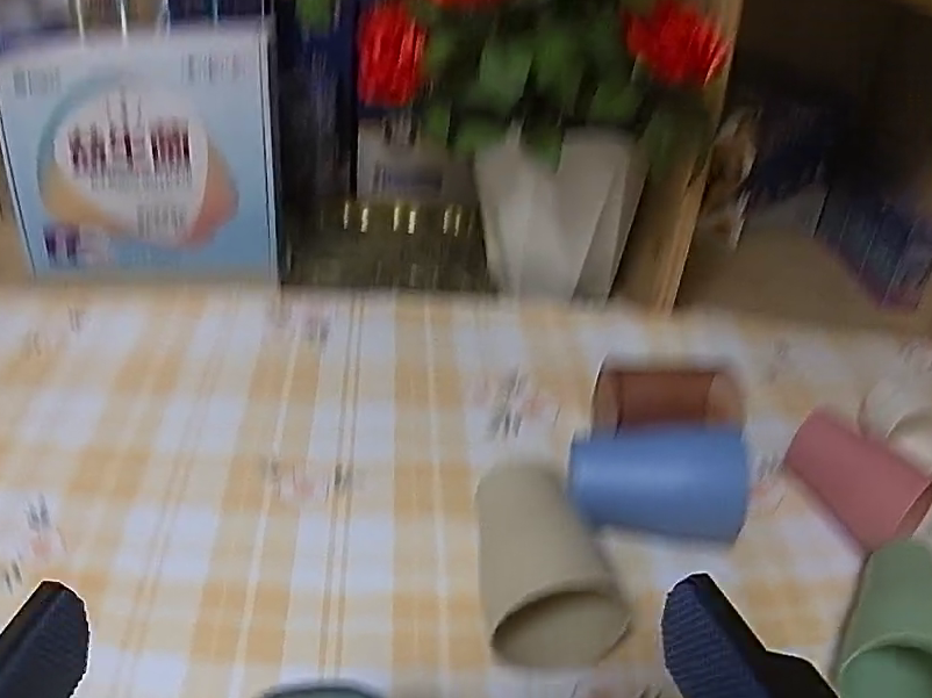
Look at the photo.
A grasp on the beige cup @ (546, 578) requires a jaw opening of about 6.1 centimetres.
